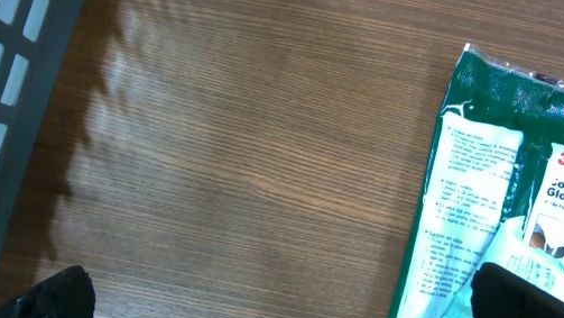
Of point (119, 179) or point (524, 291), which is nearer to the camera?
point (524, 291)

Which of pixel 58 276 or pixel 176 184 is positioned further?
pixel 176 184

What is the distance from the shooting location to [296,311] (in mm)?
233

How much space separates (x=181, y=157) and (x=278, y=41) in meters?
0.101

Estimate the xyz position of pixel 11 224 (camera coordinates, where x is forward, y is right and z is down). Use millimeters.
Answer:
(232, -175, 42)

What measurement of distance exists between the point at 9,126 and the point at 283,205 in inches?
6.35

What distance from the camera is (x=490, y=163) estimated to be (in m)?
0.229

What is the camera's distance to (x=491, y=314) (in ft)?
0.273

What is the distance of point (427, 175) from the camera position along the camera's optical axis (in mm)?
230

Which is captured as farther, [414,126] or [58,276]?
[414,126]

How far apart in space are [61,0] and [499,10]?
28.5cm

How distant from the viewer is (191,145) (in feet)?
0.783

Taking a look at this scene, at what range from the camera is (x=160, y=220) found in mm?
235

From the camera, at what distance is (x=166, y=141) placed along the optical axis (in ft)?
0.782

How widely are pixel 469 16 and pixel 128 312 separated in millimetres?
301

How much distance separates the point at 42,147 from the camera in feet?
0.774

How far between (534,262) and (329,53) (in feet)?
0.607

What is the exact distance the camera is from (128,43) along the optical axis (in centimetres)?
24.2

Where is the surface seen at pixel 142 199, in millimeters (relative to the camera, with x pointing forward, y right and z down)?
(235, -90, 26)

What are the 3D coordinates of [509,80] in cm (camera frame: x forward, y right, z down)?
(23.9, 15.0, -5.2)

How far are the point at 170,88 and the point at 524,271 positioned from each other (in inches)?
9.89
